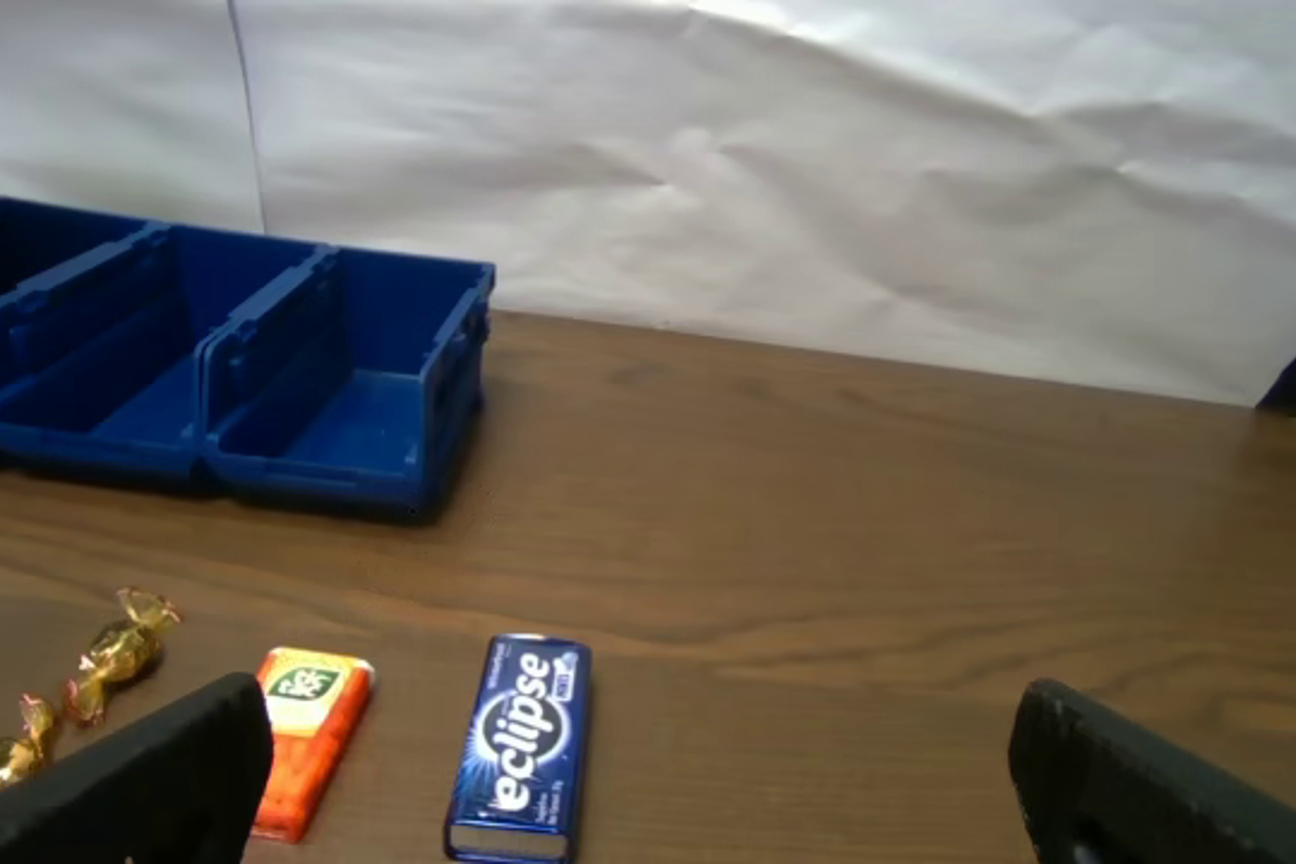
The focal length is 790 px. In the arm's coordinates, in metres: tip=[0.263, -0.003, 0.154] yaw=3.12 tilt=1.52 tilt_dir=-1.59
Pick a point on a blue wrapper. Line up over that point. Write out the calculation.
Blue wrapper: pixel (514, 802)
Going straight down, the gripper lands: below the image
Offset right in the image ≈ -0.025 m
Offset up in the image ≈ 0.073 m
Image right, in the arm's axes = (cos(yaw), sin(yaw)) = (cos(3.12), sin(3.12)) = (-1.000, 0.022)
Image up, in the arm's axes = (-sin(yaw), cos(yaw)) = (-0.022, -1.000)
Move = offset right × image right + offset up × image up = -0.025 × (-1.000, 0.022) + 0.073 × (-0.022, -1.000) = (0.023, -0.074) m
New position = tip + move = (0.263, -0.003) + (0.023, -0.074) = (0.286, -0.077) m
Distance to move = √(0.023² + (-0.074)²) = 0.077 m
Lined up already (within 0.02 m)? 0.077 ≥ 0.02, so no
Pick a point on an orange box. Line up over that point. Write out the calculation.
Orange box: pixel (306, 711)
Going straight down, the gripper lands: below the image
Offset right in the image ≈ -0.040 m
Offset up in the image ≈ -0.008 m (measured parallel to the ground, though from here the point appears above the landing spot)
Image right, in the arm's axes = (cos(yaw), sin(yaw)) = (cos(3.12), sin(3.12)) = (-1.000, 0.022)
Image up, in the arm's axes = (-sin(yaw), cos(yaw)) = (-0.022, -1.000)
Move = offset right × image right + offset up × image up = -0.040 × (-1.000, 0.022) + (-0.008) × (-0.022, -1.000) = (0.040, 0.007) m
New position = tip + move = (0.263, -0.003) + (0.040, 0.007) = (0.303, 0.004) m
Distance to move = √(0.040² + 0.007²) = 0.041 m
Lined up already (within 0.02 m)? 0.041 ≥ 0.02, so no
